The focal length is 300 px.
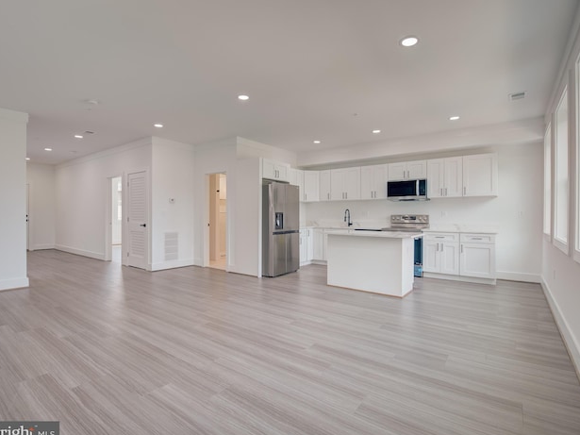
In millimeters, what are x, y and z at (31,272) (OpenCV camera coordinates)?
(-5354, 1134, 6105)

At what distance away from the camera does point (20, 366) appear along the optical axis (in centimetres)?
233

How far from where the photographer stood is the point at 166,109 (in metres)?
4.54

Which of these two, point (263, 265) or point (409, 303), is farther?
point (263, 265)

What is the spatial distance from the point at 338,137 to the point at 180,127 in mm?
3094

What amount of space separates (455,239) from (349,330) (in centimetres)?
343

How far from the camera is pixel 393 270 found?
4.32m

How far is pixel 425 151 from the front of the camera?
5934mm

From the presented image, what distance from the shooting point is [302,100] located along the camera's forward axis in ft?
13.6

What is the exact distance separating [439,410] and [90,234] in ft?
29.3

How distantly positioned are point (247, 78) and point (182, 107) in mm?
1444

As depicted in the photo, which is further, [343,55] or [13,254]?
[13,254]

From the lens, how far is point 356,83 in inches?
142

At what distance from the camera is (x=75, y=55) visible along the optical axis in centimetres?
298

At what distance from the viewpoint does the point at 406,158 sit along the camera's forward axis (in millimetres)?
6499

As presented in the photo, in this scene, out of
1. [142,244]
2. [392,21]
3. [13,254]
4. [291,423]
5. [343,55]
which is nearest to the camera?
[291,423]

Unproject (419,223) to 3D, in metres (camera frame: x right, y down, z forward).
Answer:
(2.72, 0.12, 6.26)

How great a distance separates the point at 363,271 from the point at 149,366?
3218 millimetres

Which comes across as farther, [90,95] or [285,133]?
[285,133]

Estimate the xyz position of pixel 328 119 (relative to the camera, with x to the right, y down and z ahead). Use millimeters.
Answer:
(648, -1642, 4986)

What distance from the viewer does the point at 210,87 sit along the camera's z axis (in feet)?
12.2

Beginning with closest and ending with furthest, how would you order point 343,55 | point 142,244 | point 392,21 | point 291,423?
1. point 291,423
2. point 392,21
3. point 343,55
4. point 142,244

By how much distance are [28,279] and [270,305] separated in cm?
445
